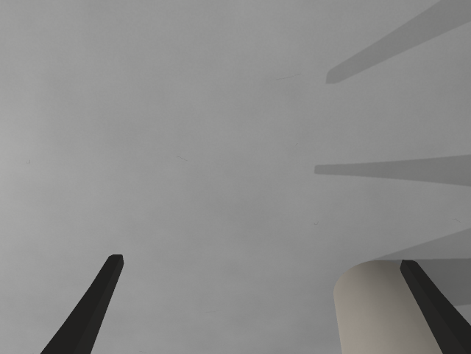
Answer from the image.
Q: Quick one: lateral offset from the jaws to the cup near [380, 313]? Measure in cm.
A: 6.4 right
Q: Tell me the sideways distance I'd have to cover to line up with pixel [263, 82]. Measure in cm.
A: 0.3 right
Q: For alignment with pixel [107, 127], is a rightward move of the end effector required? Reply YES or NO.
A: NO.
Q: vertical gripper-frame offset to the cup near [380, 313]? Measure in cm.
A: 6.1 down
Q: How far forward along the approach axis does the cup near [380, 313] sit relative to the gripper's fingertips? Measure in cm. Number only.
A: 3.2
